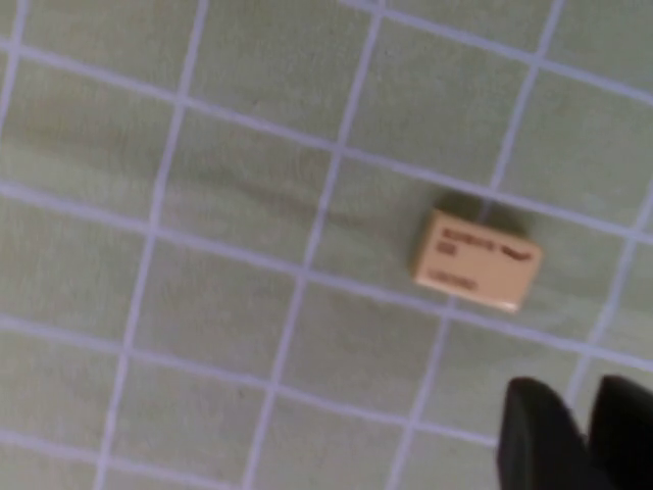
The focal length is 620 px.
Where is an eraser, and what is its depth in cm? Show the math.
Position in the image: (475, 258)
Opposite edges: (419, 243), (532, 281)
Apparent span = sqrt((532 - 419)**2 + (281 - 243)**2) = 119 px
Real span ~ 3.6 cm
Depth = focal length * real span / apparent span = 620 * 3.6 / 119 = 18.8 cm
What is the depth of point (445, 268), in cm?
18.7
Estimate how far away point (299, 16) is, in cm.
18.2
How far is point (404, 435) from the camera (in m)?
0.213
